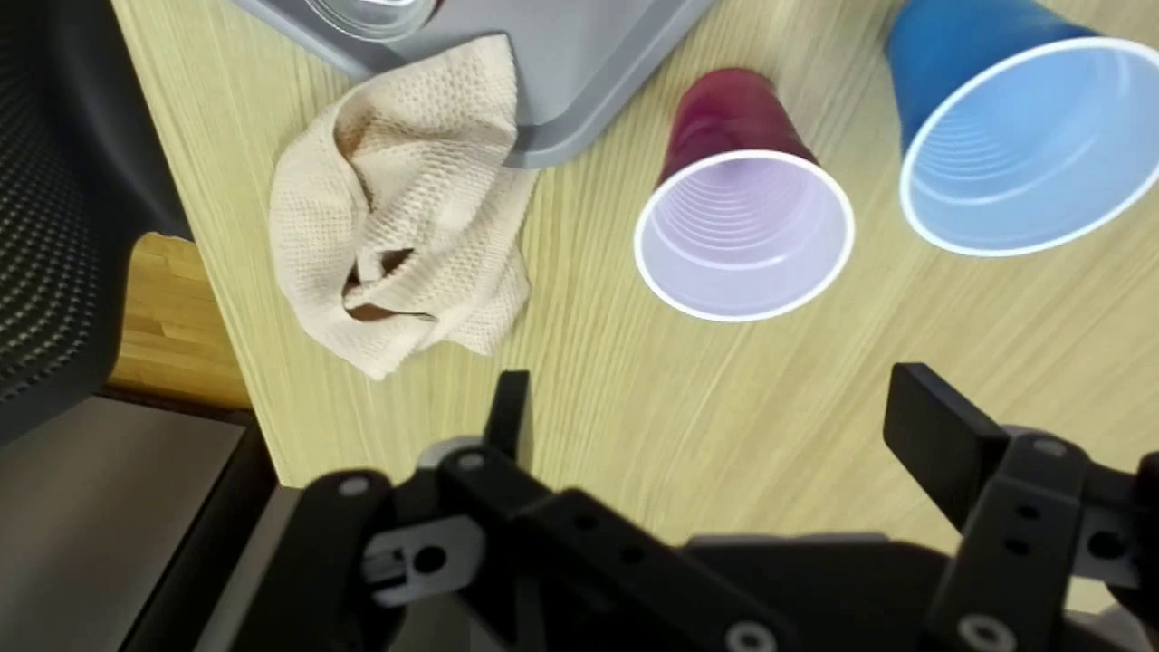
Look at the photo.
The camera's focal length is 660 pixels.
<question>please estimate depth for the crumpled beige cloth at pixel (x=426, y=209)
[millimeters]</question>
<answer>approx. 357 millimeters</answer>
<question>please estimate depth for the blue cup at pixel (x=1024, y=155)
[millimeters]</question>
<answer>approx. 298 millimeters</answer>
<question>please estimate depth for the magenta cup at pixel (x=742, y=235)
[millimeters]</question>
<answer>approx. 346 millimeters</answer>
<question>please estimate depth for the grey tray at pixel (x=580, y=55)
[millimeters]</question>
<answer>approx. 352 millimeters</answer>
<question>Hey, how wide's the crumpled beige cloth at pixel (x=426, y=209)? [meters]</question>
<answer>approx. 0.185 meters</answer>
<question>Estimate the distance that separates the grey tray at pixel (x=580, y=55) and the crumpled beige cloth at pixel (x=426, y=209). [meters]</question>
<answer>approx. 0.116 meters</answer>
